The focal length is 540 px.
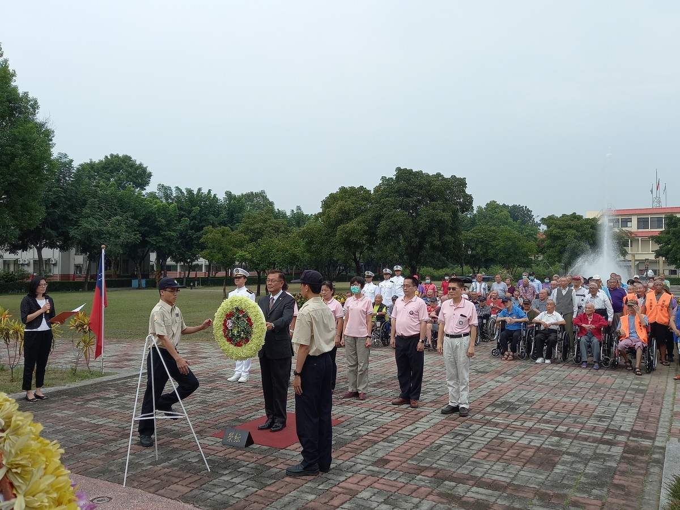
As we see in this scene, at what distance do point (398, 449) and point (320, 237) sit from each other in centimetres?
3777

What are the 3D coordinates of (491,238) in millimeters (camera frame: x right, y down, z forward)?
(14536, -1554, 52031)

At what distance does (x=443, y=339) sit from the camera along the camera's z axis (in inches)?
333

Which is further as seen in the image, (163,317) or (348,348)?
(348,348)

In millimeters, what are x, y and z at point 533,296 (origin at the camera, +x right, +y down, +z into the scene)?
(6673, 1436, 18641)

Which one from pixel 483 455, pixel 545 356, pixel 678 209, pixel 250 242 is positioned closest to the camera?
pixel 483 455

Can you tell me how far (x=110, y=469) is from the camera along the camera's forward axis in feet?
19.0

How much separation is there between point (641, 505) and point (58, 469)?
504cm

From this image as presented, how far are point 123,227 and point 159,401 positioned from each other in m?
48.1

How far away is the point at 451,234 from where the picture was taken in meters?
36.0

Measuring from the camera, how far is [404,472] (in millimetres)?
5715

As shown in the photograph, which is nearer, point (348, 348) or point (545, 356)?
point (348, 348)

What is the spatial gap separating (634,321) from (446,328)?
19.1 feet

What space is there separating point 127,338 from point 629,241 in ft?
245

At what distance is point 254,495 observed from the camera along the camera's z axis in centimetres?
509

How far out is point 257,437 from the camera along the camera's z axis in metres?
6.89

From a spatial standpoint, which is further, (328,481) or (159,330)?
(159,330)

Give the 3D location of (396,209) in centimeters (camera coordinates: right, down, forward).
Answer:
(377, -305, 3612)

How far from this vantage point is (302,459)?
233 inches

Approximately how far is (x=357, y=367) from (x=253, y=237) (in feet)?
164

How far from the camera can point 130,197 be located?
57.9 m

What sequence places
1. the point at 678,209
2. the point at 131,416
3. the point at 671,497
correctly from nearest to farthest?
1. the point at 671,497
2. the point at 131,416
3. the point at 678,209

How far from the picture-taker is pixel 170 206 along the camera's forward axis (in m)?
60.2
